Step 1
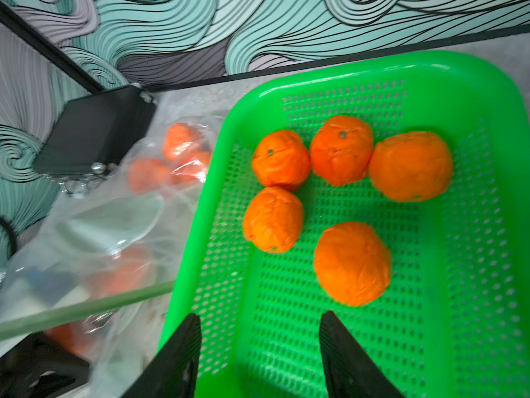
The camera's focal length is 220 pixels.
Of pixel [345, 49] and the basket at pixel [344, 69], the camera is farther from pixel [345, 49].
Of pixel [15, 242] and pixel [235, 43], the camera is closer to pixel [235, 43].
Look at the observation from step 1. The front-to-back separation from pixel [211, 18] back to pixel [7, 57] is 9.5 cm.
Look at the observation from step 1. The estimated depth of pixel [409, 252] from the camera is 24.0 cm.
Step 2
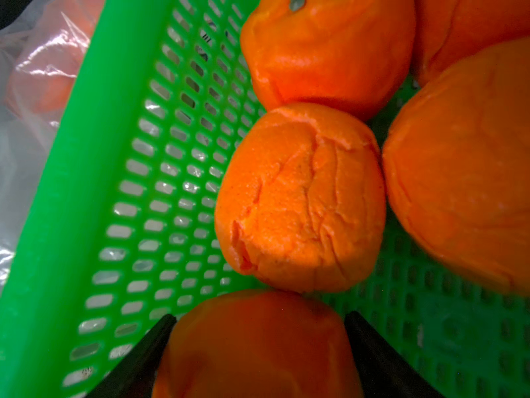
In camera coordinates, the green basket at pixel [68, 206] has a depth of 7.1 cm.
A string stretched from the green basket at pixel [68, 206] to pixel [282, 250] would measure 7.2 cm.
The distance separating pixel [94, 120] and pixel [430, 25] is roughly 13.3 cm.
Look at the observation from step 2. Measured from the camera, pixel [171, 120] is 9.6 cm away.
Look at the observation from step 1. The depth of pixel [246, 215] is 25.7 cm.
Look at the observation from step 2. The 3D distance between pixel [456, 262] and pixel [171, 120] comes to 11.2 cm.
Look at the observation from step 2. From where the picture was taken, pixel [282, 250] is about 7.4 cm away.
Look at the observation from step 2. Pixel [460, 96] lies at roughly 6.6 cm from the camera.
